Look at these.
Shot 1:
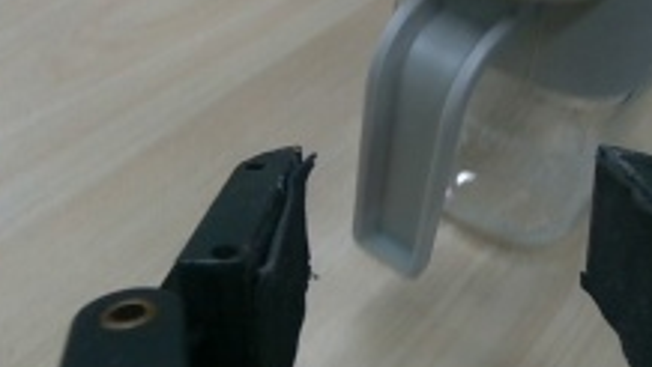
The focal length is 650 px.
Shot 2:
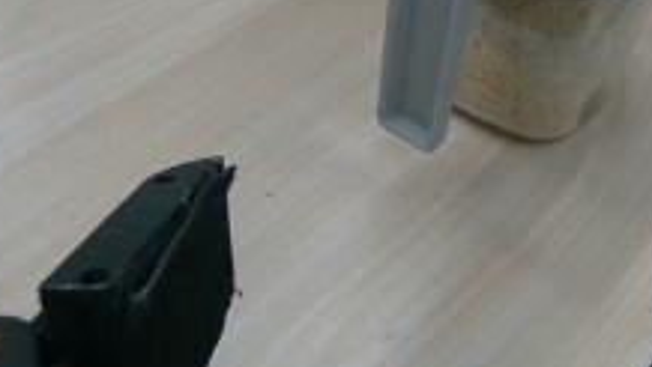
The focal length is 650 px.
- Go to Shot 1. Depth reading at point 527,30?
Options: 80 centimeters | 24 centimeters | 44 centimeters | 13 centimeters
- 13 centimeters
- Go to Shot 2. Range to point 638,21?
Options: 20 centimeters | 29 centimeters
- 20 centimeters
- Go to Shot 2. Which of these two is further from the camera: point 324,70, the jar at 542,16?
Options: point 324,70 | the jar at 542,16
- point 324,70
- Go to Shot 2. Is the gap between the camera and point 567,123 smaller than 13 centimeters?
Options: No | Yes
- No
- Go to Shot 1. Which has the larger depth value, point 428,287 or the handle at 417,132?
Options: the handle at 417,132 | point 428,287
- point 428,287
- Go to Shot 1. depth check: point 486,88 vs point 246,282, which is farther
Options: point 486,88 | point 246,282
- point 486,88
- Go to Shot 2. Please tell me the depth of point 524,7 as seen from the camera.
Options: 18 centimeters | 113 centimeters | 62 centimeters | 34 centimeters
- 18 centimeters
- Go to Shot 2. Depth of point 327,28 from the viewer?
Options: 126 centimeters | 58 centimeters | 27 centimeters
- 27 centimeters
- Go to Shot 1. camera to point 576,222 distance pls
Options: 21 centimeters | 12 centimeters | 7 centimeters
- 21 centimeters
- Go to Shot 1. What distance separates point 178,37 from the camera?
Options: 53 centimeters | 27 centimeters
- 27 centimeters
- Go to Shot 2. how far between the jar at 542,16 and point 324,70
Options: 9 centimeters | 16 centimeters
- 9 centimeters
